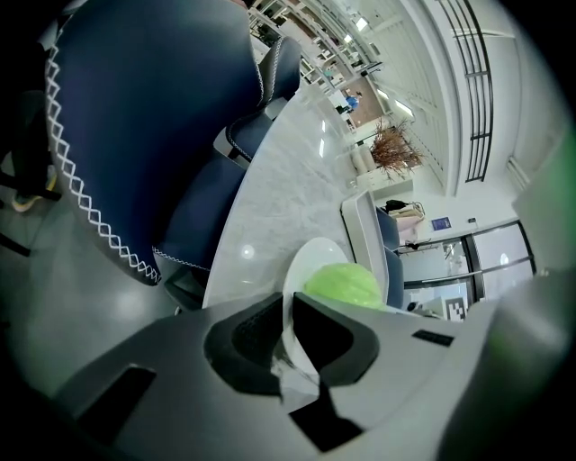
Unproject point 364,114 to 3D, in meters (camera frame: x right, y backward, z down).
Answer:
(3.410, -4.494, -5.033)

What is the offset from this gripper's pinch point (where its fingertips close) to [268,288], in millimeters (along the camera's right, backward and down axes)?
(-24, -8, 1)

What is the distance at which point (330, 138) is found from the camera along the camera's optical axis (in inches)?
14.23

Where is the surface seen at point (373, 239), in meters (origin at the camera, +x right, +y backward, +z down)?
(0.289, -0.412, 0.033)

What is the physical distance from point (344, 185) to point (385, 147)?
26.7cm

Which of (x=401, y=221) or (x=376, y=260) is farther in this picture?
(x=401, y=221)

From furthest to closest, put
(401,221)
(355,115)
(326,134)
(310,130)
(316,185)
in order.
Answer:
(355,115) → (401,221) → (326,134) → (310,130) → (316,185)

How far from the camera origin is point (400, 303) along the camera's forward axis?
469mm

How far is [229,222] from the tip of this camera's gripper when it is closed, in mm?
79

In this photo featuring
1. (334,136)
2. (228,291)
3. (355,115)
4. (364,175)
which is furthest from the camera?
(355,115)

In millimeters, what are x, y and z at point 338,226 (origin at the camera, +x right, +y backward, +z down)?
(100, -251, -5)

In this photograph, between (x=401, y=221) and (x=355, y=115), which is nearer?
(x=401, y=221)

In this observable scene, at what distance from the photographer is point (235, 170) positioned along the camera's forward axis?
0.430m

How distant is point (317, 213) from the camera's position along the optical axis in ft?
0.662

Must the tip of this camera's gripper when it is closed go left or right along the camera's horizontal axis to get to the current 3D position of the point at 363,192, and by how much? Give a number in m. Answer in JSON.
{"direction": "right", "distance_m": 0.202}

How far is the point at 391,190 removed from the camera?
3.248 m

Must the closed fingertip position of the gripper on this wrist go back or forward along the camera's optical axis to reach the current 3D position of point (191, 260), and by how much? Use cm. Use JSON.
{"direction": "forward", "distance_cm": 18.7}

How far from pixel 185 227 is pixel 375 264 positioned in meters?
0.561

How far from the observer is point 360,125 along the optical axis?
16.260 feet

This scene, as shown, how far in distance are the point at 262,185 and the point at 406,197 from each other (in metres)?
4.544

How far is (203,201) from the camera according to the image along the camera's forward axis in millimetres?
335

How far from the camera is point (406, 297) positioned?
2.375 m

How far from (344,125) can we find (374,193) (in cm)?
366.1

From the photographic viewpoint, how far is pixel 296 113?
9.31 inches

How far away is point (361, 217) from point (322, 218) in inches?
8.30

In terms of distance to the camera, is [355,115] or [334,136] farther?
[355,115]

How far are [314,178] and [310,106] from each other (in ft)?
0.936
